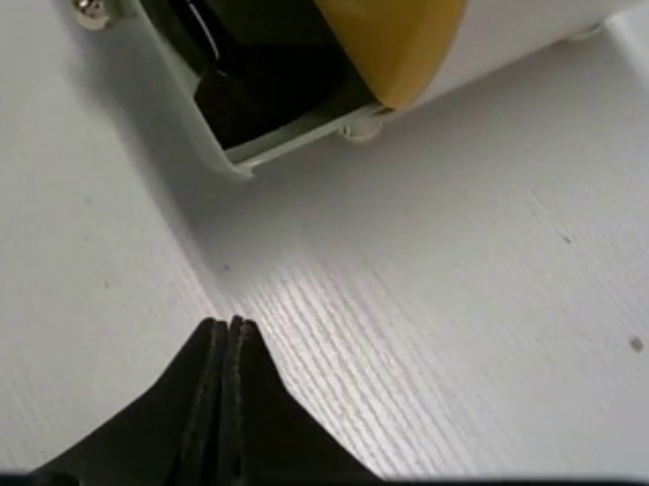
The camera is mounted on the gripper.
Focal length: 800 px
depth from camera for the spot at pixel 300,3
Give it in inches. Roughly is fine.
14 in, roughly.

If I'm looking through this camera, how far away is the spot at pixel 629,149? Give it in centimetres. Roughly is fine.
It's roughly 40 cm from the lens.

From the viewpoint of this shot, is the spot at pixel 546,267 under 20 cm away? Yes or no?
No

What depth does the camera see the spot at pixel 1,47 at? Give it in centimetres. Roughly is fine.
Its depth is about 38 cm.

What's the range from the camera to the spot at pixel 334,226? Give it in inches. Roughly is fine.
About 15 in from the camera.

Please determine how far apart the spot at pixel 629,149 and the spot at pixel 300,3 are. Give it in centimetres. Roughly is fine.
About 17 cm.

